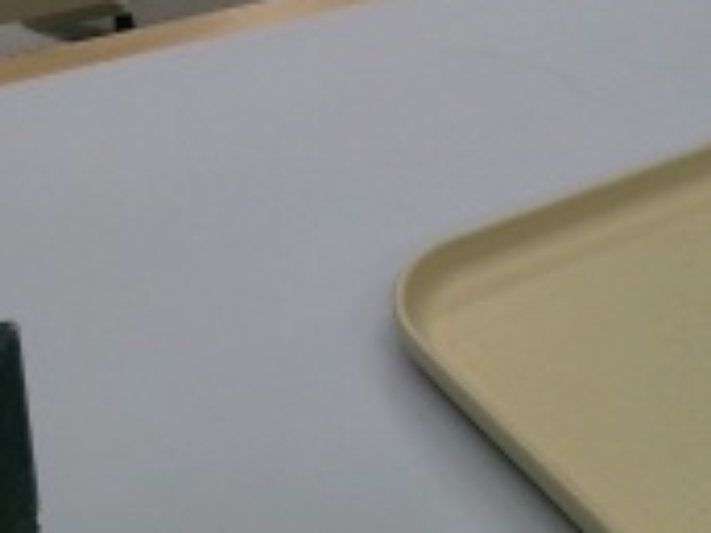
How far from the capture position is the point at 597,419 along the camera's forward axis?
0.705ft

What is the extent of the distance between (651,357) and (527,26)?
25.2 cm

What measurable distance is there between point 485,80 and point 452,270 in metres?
0.154

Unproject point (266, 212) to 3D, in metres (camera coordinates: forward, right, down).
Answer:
(0.303, -0.030, -0.018)

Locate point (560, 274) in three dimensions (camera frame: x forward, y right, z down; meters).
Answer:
(0.265, 0.060, 0.003)

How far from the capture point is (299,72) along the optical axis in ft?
1.327

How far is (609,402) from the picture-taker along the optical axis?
0.219 meters

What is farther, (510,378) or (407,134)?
(407,134)

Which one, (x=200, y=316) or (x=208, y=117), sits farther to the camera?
(x=208, y=117)

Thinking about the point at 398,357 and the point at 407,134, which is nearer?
the point at 398,357

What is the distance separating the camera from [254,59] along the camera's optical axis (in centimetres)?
41.9

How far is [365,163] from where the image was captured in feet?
1.083

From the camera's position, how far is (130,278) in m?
0.273

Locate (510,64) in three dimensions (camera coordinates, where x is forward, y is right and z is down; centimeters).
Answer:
(40.3, 6.8, -8.9)

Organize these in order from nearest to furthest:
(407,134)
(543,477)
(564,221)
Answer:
1. (543,477)
2. (564,221)
3. (407,134)

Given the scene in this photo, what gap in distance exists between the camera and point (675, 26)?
1.422 ft

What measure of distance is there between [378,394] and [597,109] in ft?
0.610

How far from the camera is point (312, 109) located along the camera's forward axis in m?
0.371

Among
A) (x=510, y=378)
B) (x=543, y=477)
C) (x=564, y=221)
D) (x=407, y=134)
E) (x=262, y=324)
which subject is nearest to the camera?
(x=543, y=477)

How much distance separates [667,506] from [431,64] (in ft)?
0.852

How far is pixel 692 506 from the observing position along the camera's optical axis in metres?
0.192

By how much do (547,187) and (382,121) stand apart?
0.079 metres

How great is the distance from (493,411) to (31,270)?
15.7cm
